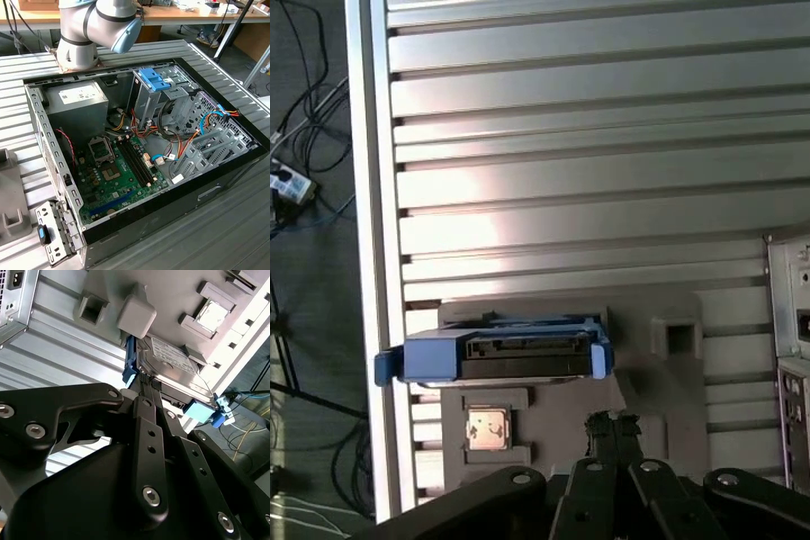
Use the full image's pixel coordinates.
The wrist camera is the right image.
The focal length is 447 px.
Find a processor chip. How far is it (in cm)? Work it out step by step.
Location: (487, 427)
Edge pixels: (466, 428), (508, 428)
Apparent span = 508 - 466 = 42 px
Physical span ~ 3.4 cm
Depth = focal length * physical span / apparent span = 447 * 3.4 / 42 = 36.2 cm
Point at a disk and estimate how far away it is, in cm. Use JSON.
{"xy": [504, 350], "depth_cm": 22.0}
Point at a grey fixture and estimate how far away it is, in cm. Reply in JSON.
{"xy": [669, 372], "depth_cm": 36.6}
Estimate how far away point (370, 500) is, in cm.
122.5
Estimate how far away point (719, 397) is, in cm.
37.0
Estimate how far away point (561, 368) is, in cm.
21.9
